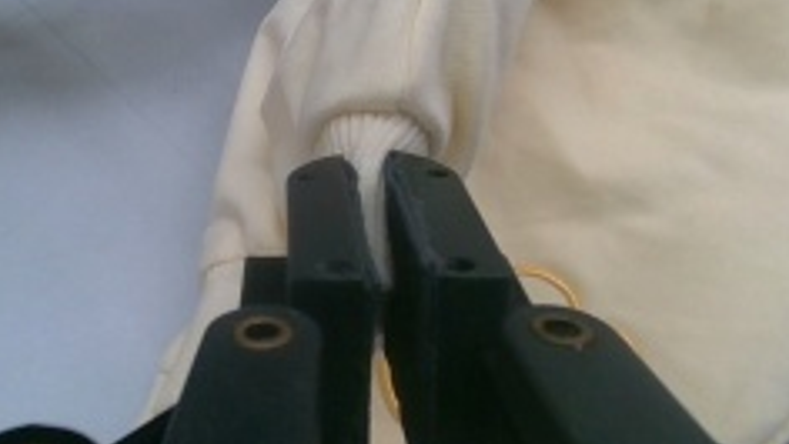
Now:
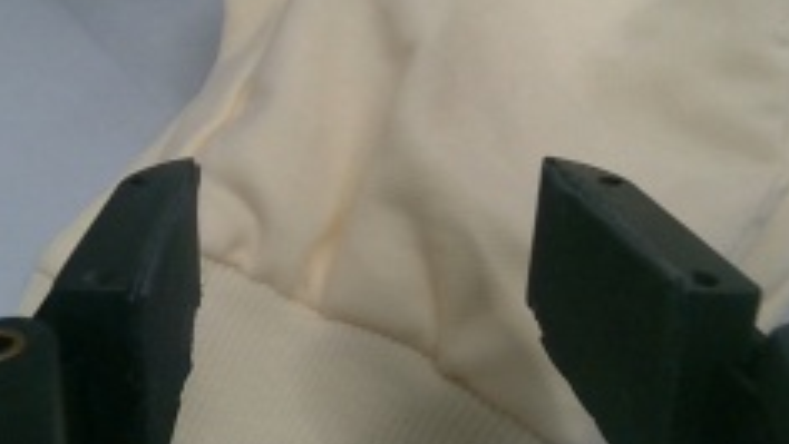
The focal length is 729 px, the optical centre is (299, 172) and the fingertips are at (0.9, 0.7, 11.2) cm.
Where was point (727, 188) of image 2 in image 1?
[787, 267]
